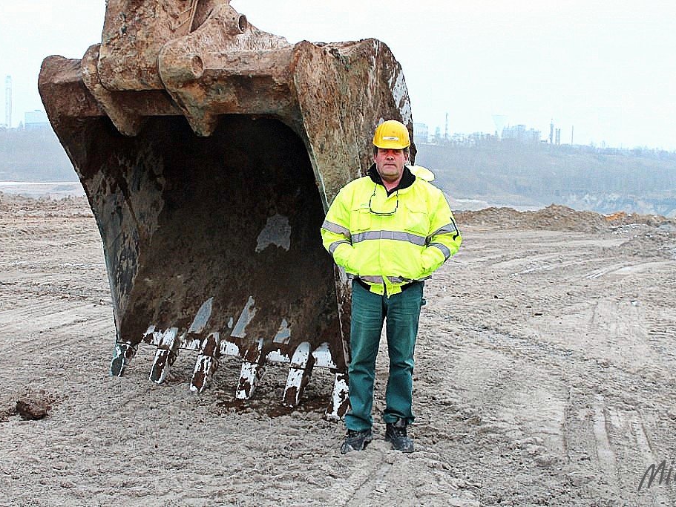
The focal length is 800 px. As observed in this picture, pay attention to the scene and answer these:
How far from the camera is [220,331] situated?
4.33 meters

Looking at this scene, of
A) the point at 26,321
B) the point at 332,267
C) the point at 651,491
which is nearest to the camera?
the point at 651,491

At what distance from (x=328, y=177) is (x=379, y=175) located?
0.84 feet

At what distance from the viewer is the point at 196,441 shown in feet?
11.6

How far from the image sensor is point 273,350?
13.5ft

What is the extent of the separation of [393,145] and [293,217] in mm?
1382

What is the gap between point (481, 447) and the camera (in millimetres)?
3548

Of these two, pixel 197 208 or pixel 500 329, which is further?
pixel 500 329

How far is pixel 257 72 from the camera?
3.26m

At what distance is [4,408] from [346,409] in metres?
1.67

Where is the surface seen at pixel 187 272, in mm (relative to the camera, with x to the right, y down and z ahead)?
(-861, 110, 4549)

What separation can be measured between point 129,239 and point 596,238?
9321 millimetres

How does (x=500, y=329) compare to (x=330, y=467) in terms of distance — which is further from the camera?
(x=500, y=329)

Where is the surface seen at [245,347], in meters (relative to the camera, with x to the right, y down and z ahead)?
(-0.49, 0.49, 4.21)

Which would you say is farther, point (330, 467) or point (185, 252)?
point (185, 252)

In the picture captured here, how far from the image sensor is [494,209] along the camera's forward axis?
14.7 m

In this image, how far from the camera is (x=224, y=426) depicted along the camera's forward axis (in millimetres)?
3693

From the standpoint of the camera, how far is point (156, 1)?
347cm

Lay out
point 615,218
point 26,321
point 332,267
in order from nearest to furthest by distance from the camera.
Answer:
point 332,267 < point 26,321 < point 615,218

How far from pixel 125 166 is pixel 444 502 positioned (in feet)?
7.97

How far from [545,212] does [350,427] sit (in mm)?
11403

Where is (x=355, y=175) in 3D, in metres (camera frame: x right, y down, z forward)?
(0.08, -0.36, 3.71)

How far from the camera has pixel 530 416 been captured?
13.0ft
